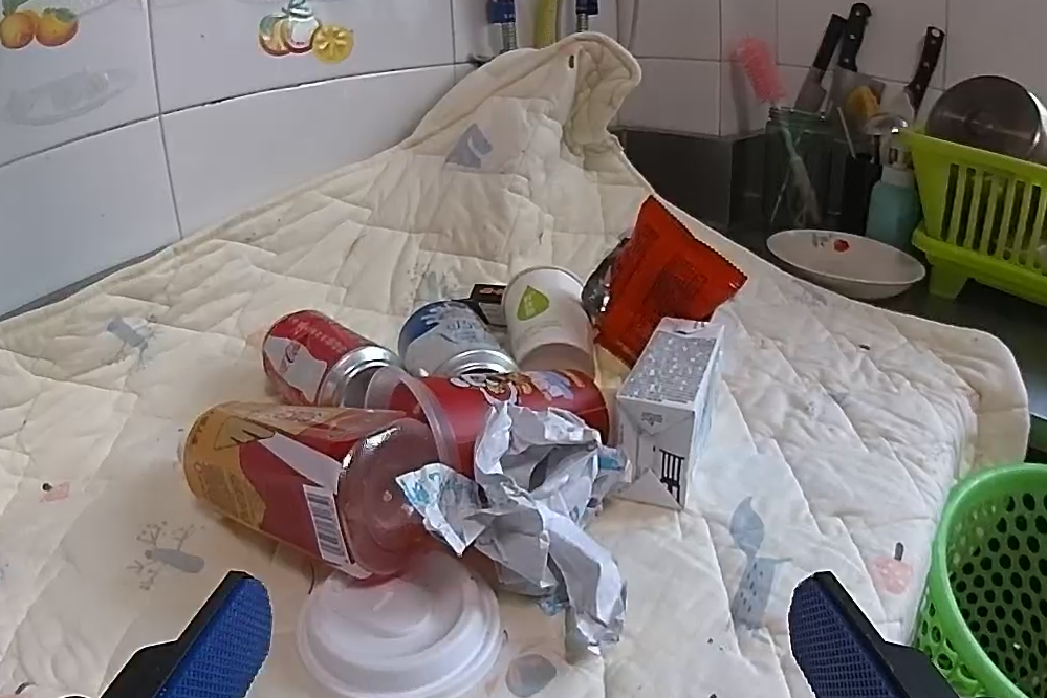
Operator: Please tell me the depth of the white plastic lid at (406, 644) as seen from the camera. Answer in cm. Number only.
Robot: 25.0
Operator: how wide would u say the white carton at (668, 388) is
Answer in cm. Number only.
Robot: 4.7
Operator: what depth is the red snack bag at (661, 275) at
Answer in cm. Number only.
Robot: 39.7
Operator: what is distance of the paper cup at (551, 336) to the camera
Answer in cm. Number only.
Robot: 40.6
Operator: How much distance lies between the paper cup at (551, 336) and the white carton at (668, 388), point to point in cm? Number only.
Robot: 10.7
